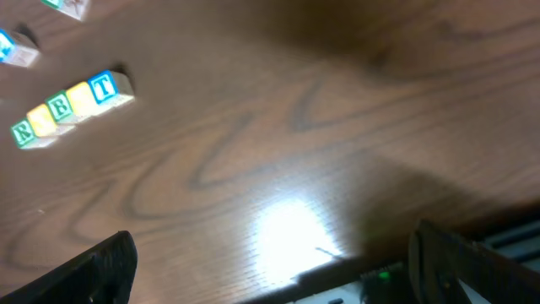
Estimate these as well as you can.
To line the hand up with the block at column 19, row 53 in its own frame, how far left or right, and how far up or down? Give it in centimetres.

29.9 cm left, then 4.2 cm up

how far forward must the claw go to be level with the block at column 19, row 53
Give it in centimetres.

27.1 cm

